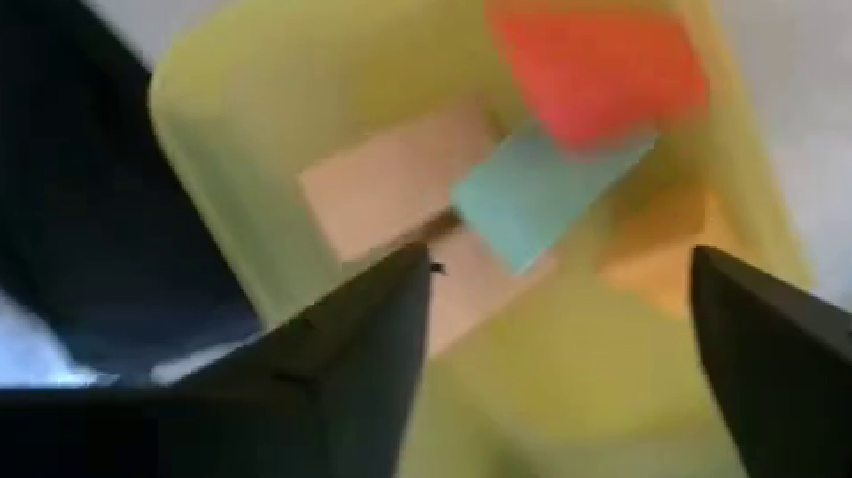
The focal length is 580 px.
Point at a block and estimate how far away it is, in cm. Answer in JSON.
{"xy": [379, 186], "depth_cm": 15.8}
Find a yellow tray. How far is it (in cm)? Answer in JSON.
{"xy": [565, 402], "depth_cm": 20.0}
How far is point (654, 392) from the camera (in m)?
0.19
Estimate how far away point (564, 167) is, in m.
0.14
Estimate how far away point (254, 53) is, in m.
0.21
